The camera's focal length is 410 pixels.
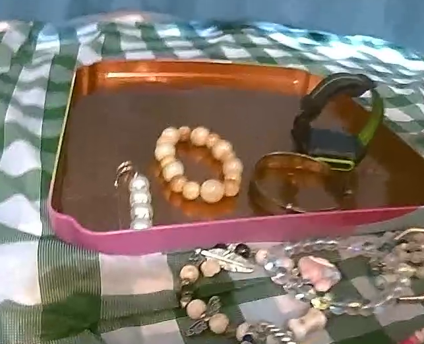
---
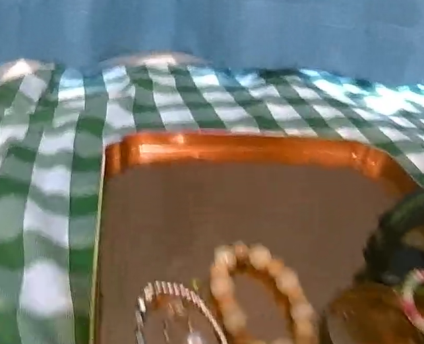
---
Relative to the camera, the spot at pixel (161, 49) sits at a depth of 22.1 inches.
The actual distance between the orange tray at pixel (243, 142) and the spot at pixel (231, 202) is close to 3.1 inches.
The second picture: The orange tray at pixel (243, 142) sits 13.9 inches from the camera.
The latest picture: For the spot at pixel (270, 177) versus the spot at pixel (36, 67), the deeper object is the spot at pixel (36, 67).
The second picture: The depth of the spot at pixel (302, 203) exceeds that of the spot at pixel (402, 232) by 3.7 inches.
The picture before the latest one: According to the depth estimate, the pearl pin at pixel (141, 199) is 8.4 inches from the camera.
